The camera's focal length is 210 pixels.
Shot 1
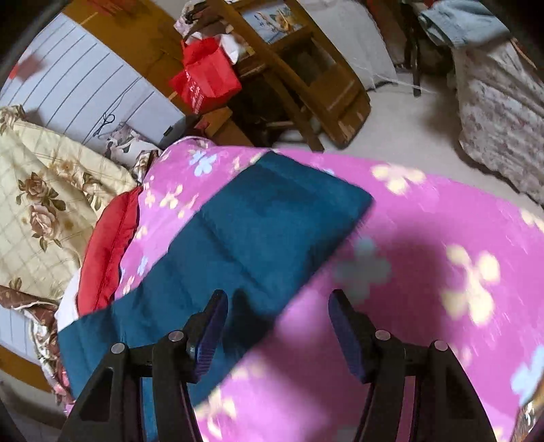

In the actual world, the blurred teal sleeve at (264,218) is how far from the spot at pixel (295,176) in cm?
Roughly 5.1 centimetres.

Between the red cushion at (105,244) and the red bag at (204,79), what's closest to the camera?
The red cushion.

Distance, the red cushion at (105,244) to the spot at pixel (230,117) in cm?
Roughly 73.0 centimetres.

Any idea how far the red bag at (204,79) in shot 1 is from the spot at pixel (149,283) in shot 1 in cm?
Roughly 75.1 centimetres.

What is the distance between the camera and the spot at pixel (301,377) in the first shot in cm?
Roughly 11.5 centimetres.

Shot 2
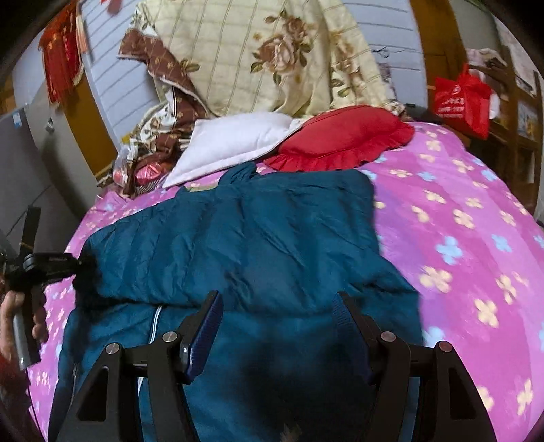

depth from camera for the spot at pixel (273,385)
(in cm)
Roughly 14.0 centimetres.

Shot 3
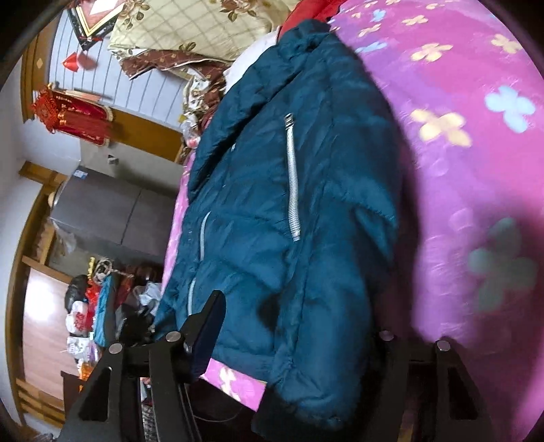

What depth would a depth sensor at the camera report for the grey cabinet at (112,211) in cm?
Roughly 123.2 centimetres.

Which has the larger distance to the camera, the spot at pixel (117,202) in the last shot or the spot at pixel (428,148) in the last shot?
The spot at pixel (117,202) in the last shot.

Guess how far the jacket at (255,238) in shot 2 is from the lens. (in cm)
Roughly 22.1 centimetres.

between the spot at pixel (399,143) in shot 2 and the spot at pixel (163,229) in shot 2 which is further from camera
The spot at pixel (399,143) in shot 2.

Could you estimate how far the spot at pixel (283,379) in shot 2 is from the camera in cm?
Roughly 14.3 centimetres.

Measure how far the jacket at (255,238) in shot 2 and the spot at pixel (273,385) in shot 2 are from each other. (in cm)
Roughly 14.5 centimetres.

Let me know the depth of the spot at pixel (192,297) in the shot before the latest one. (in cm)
Roughly 20.4 centimetres.

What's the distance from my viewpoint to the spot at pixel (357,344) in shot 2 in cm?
Roughly 7.5 centimetres.

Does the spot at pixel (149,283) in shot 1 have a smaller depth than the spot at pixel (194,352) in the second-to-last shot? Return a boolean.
False

